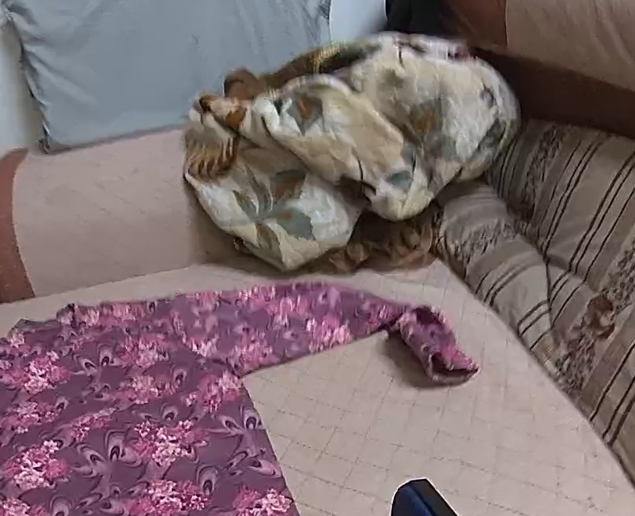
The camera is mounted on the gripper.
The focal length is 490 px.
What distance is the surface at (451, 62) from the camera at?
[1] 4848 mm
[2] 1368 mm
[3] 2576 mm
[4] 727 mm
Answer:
[4] 727 mm
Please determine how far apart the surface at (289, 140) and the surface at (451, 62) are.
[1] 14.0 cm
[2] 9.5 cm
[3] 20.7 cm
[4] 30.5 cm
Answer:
[4] 30.5 cm
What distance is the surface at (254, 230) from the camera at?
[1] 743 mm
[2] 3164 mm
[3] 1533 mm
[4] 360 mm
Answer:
[1] 743 mm
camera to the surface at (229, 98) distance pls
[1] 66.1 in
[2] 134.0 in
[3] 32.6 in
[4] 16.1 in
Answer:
[3] 32.6 in
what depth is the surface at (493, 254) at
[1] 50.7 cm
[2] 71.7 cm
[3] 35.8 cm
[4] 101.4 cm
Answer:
[2] 71.7 cm
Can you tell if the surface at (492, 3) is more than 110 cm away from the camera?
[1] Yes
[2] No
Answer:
[2] No
